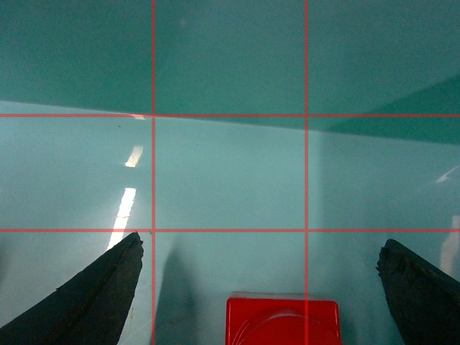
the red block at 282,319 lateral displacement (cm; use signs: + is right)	0.3
